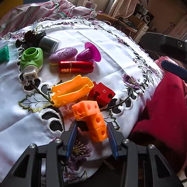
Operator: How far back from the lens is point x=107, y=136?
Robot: Approximately 11.9 centimetres.
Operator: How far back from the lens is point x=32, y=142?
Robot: Approximately 8.9 centimetres.
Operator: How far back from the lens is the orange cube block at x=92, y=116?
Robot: Approximately 12.0 centimetres.
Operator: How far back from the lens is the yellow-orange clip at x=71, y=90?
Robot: Approximately 14.1 centimetres.
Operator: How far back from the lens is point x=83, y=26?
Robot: Approximately 35.1 centimetres.
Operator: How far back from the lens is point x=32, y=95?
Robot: Approximately 12.5 centimetres.
